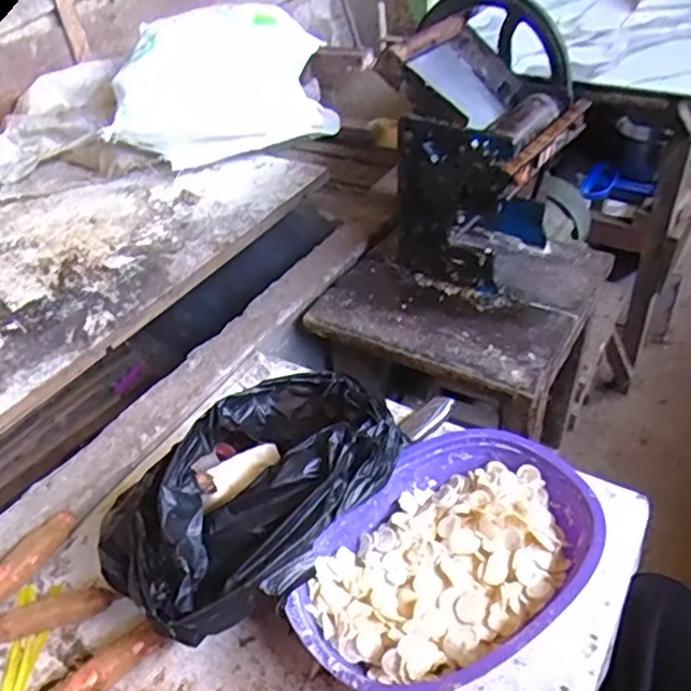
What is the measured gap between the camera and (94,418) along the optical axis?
1.66 metres

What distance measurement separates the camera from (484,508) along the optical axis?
2.090 feet

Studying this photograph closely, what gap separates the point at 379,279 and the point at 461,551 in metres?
0.51

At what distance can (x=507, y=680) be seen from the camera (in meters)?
0.55

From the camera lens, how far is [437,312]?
37.63 inches

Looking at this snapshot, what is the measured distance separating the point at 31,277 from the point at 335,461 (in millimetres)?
747

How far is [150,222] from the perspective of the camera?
3.909ft

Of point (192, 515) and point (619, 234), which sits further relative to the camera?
point (619, 234)

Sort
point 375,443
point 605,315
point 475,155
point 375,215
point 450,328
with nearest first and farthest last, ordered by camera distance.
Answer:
1. point 375,443
2. point 475,155
3. point 450,328
4. point 375,215
5. point 605,315

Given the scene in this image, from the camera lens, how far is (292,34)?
150.1cm

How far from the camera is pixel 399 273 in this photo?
101.9 cm

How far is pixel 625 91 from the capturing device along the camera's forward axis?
0.95m

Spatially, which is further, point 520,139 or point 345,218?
point 345,218

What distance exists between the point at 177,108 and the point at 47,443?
35.80 inches

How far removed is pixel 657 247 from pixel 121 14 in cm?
154.4

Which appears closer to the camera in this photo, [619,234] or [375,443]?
[375,443]

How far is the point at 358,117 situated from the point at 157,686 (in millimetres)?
1605

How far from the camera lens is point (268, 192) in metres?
1.25

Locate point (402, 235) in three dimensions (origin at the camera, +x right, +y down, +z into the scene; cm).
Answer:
(8.6, -16.5, 98.3)

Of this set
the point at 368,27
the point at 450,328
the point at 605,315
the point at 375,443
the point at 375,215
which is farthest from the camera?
the point at 368,27

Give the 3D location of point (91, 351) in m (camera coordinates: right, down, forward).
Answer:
(-0.367, 0.010, 0.923)

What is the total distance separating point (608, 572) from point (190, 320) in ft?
4.15

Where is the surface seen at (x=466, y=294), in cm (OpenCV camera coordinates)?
(18.2, -7.5, 97.3)
